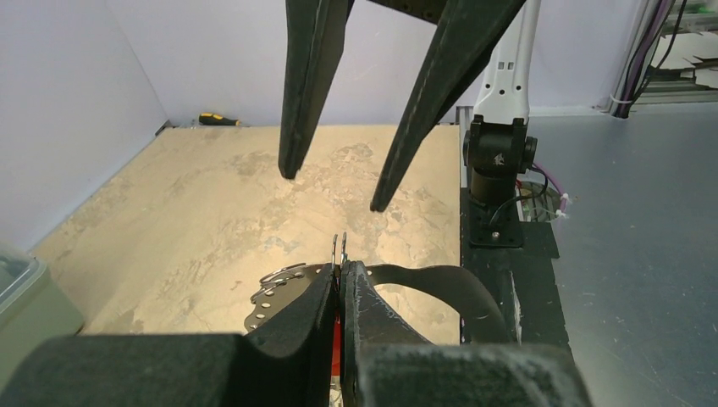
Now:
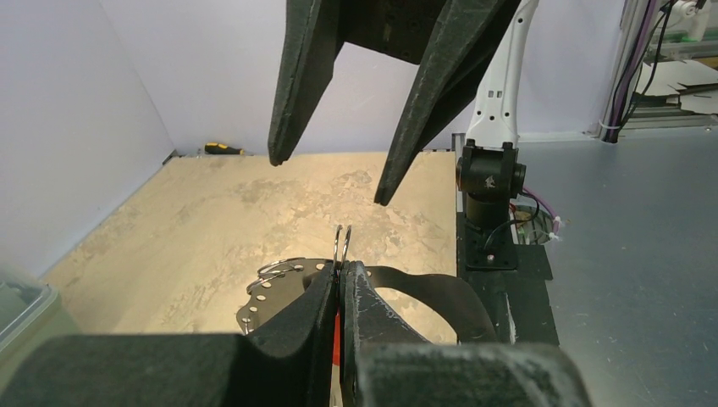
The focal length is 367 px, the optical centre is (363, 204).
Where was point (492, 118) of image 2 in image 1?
[502, 92]
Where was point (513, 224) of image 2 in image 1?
[519, 200]
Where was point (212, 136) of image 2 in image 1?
[207, 105]
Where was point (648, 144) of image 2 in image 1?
[660, 120]
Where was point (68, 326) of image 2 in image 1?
[59, 301]
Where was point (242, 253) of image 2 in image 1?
[239, 227]
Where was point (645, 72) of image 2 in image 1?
[662, 44]
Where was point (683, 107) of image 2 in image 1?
[698, 81]
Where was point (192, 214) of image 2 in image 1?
[187, 186]
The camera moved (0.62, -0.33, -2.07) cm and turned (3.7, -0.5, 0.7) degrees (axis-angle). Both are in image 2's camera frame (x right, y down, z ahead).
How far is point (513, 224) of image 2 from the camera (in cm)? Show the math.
In image 1: (519, 200)
Lens distortion: small
With the camera's turn undone = (519, 200) rotated by (-3.7, 0.5, -0.7) degrees = (523, 222)
Shift in x = 523 - 513 = 10 px
Pixels from centre = 523 - 363 = 160 px
Depth = (focal length · move right - pixels from centre · move ahead) / shift = (367 · 0.62 - 160 · (-2.07)) / 10 = (227.54 - (-331.2)) / 10 = 558.74 / 10 = 55.9 cm
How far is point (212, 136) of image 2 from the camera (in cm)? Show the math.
In image 1: (207, 105)
Lens distortion: small
With the camera's turn undone = (207, 105) rotated by (-3.7, 0.5, -0.7) degrees = (212, 132)
Shift in y = 132 - 136 = -4 px, too small to triangulate
Depth ≈ 94.2 cm
